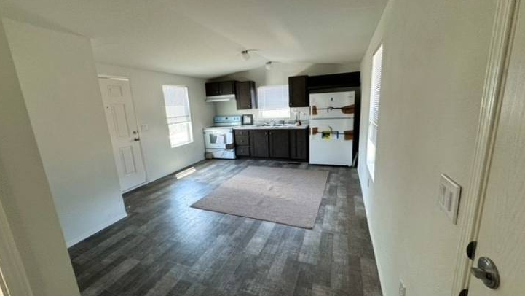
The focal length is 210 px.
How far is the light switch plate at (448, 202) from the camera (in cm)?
64.9
